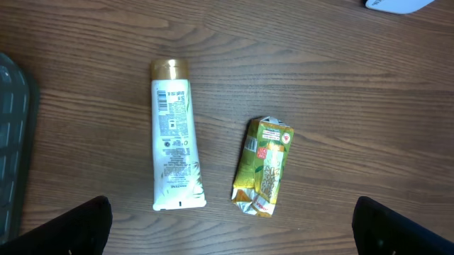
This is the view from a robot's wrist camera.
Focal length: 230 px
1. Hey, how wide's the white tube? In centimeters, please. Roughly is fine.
6 centimetres.
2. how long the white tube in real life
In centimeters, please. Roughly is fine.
21 centimetres.
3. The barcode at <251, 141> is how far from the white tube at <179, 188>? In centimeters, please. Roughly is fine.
12 centimetres.
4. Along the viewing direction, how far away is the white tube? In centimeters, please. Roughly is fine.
32 centimetres.
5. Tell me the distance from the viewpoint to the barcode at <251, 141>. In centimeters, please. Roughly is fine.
33 centimetres.
